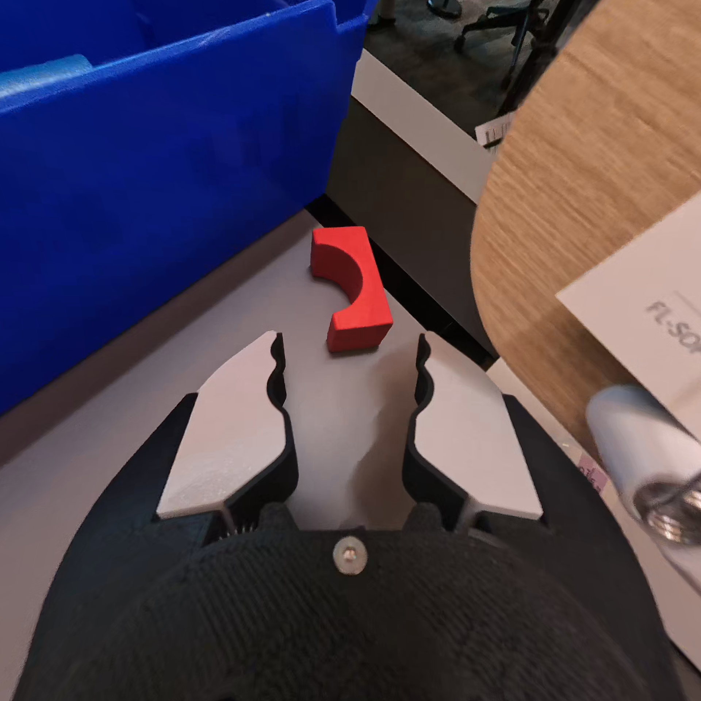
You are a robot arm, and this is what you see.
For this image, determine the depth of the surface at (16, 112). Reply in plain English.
0.064m from the camera.
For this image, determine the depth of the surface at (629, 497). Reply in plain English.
0.056m from the camera.
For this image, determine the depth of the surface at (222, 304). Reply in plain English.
0.165m from the camera.
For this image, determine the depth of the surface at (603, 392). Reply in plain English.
0.069m from the camera.
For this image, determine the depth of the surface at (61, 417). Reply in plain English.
0.132m from the camera.
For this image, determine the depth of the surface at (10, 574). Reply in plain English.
0.111m from the camera.
